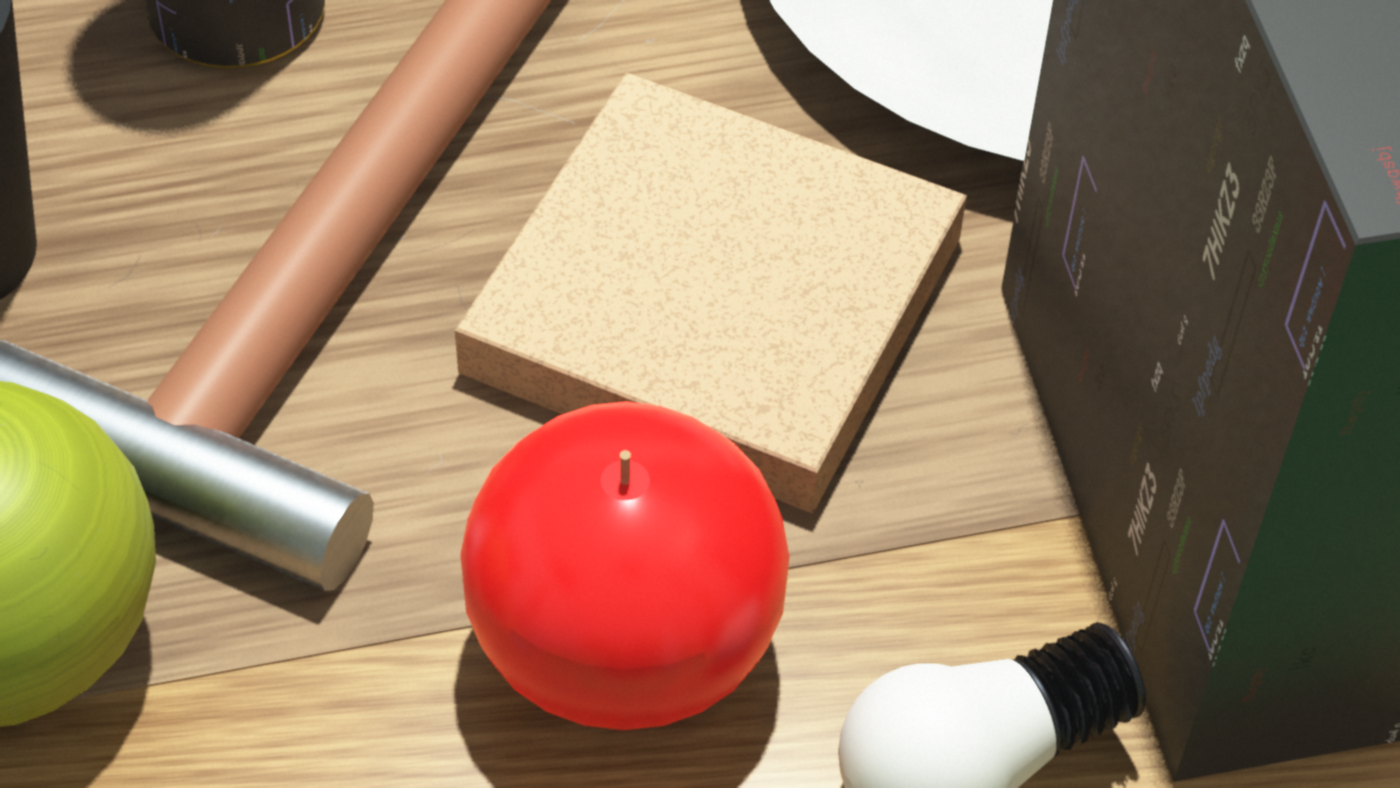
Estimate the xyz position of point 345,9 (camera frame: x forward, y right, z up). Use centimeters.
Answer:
(82.0, -10.6, 11.5)

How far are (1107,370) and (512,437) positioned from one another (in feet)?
0.529

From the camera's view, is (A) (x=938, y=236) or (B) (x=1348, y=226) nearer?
(B) (x=1348, y=226)

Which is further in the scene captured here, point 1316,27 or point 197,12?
point 197,12

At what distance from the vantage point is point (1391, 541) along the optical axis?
23.49 inches

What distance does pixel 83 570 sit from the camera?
63.0 centimetres

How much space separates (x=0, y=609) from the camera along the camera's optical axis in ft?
2.033

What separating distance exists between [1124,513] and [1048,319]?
66mm

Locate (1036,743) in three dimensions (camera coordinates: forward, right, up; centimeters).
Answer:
(64.5, 7.9, -8.2)

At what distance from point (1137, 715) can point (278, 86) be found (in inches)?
12.47

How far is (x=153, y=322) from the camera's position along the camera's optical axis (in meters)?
0.749

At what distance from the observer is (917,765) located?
0.630 m

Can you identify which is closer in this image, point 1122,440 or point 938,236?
point 1122,440

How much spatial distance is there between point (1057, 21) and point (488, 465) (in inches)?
7.43

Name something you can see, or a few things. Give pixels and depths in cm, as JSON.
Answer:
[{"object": "box", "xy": [715, 281], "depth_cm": 73.6}]

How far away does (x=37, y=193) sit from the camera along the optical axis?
775 mm

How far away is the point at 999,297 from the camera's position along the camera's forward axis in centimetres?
76.1

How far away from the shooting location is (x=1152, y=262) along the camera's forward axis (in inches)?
24.58
